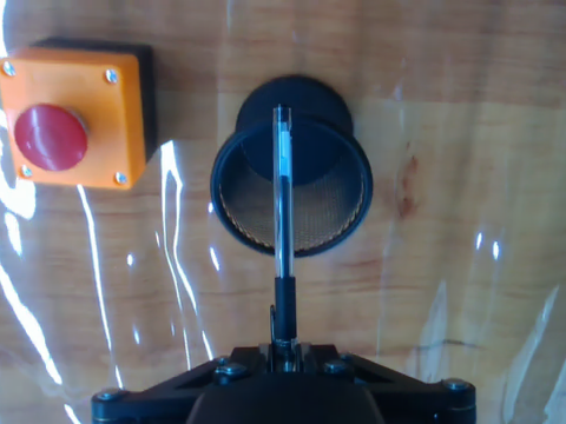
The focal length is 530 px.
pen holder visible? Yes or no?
Yes.
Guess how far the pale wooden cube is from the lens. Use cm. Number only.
Not in view.
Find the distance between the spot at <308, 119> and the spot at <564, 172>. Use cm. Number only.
21.1
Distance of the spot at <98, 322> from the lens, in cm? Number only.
45.8
